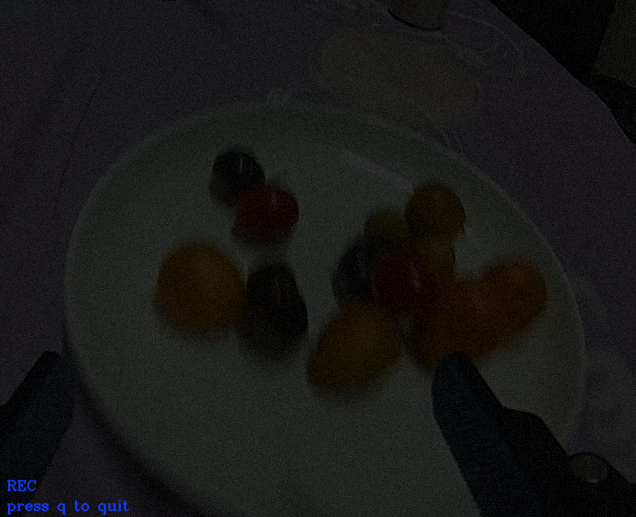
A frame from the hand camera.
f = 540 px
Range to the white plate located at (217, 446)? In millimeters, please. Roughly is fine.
around 205 millimeters
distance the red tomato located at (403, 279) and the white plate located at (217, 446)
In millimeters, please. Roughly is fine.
around 104 millimeters
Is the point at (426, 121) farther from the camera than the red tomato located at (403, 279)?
yes
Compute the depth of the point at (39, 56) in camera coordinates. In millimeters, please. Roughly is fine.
around 368 millimeters
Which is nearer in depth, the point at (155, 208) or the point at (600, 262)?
the point at (155, 208)
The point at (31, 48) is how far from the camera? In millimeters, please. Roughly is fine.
around 373 millimeters
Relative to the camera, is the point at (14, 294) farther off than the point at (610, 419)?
no
